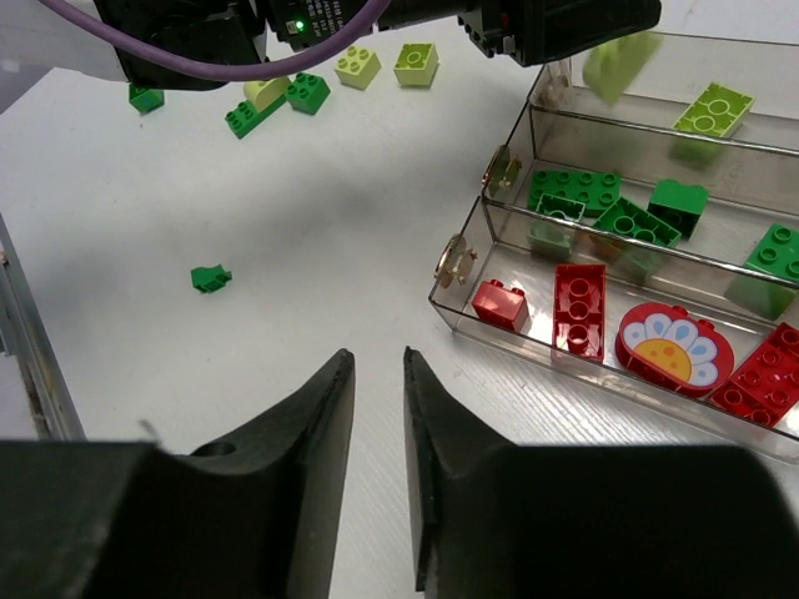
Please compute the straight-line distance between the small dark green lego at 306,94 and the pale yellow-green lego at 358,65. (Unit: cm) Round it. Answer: 6
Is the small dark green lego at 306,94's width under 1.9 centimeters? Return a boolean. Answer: False
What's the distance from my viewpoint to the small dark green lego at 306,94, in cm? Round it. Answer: 48
